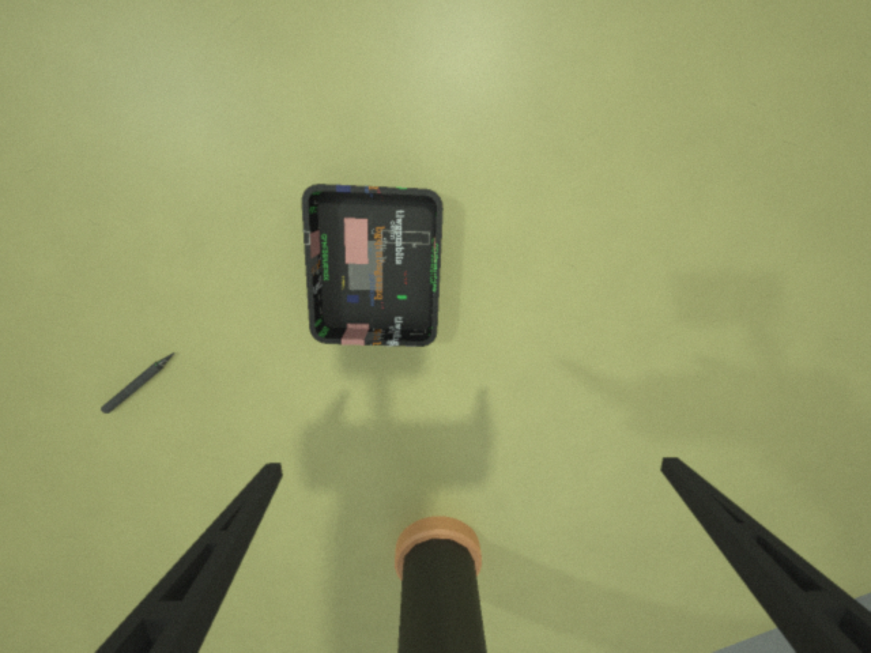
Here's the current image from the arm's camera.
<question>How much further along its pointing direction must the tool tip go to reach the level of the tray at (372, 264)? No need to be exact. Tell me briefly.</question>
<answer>About 23 centimeters.</answer>
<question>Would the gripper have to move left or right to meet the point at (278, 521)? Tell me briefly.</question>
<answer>For the point at (278, 521), it's left.</answer>
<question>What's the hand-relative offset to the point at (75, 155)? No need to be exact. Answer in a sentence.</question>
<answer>Head 28 centimeters to the left, 10 centimeters up and 23 centimeters forward.</answer>
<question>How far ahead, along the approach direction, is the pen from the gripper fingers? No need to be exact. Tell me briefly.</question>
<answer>22 centimeters forward.</answer>
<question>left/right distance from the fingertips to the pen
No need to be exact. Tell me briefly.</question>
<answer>27 centimeters to the left, roughly.</answer>
